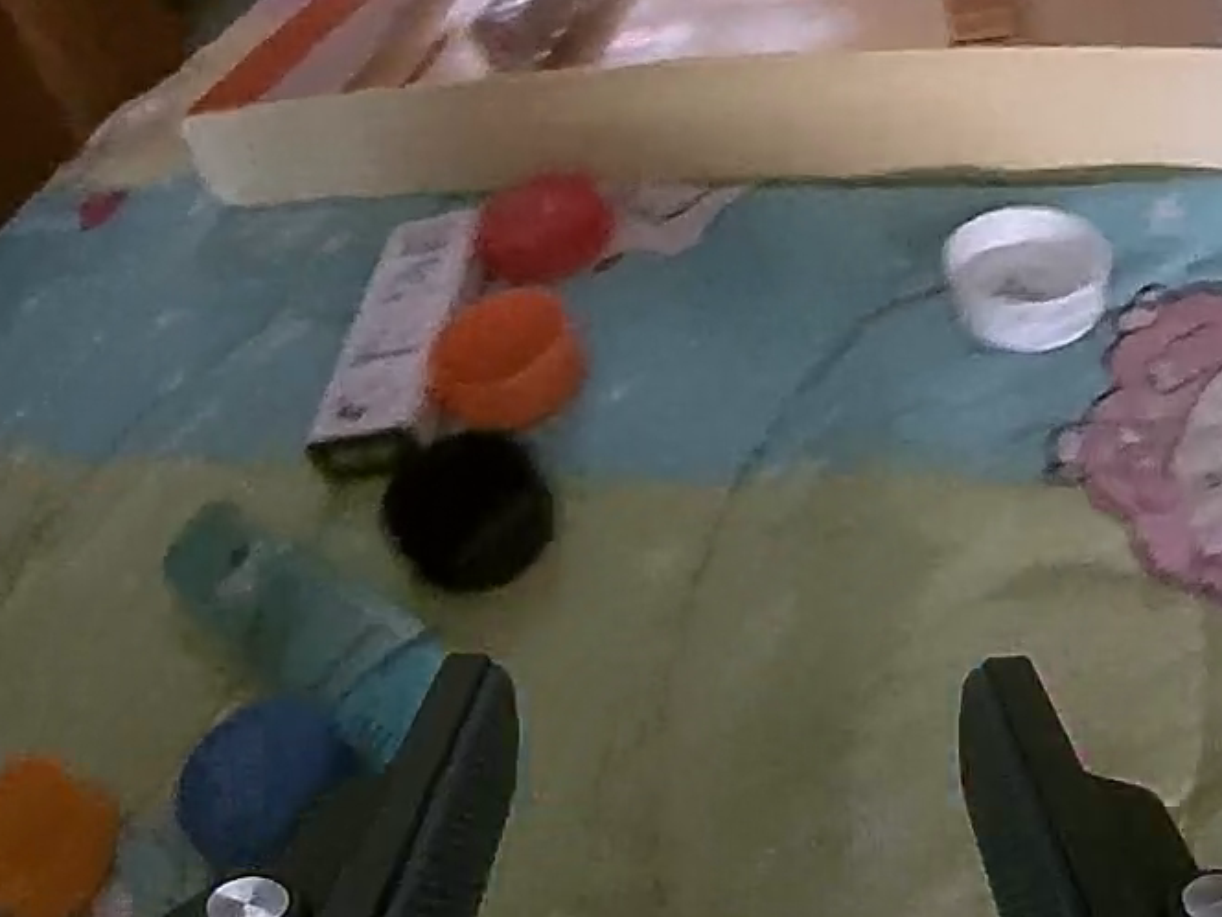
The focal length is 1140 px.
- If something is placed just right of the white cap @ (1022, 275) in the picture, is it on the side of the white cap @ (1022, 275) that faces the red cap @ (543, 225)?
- no
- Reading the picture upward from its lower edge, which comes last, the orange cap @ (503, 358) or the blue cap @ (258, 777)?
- the orange cap
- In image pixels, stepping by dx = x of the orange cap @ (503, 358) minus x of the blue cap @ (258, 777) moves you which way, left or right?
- right
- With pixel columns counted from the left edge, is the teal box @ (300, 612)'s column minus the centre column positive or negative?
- negative
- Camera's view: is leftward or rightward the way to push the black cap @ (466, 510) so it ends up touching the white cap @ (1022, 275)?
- rightward
